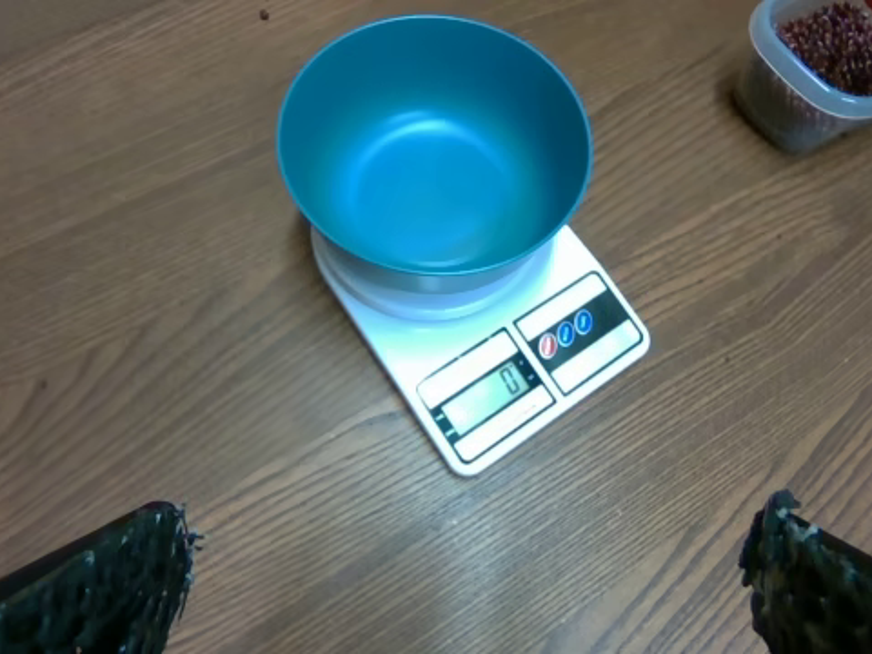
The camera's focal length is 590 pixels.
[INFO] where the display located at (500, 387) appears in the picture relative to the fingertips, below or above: above
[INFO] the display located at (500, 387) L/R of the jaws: right
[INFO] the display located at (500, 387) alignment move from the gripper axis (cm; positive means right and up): (1, -11)
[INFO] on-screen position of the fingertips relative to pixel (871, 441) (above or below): below
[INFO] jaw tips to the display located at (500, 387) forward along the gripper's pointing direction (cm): 23
